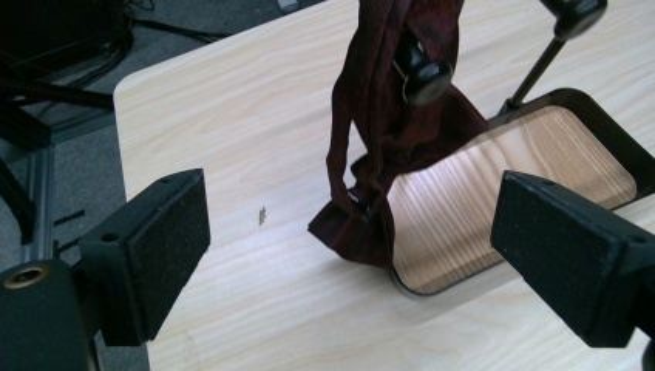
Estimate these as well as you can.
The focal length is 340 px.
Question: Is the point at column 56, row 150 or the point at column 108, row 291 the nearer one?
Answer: the point at column 108, row 291

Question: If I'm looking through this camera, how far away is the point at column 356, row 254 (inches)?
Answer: 8.3 inches

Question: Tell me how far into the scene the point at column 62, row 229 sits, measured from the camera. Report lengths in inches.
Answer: 39.8 inches

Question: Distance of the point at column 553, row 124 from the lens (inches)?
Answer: 10.7 inches

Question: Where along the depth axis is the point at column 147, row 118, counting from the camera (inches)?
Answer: 13.3 inches

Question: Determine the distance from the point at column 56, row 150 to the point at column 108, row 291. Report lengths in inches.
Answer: 55.4 inches

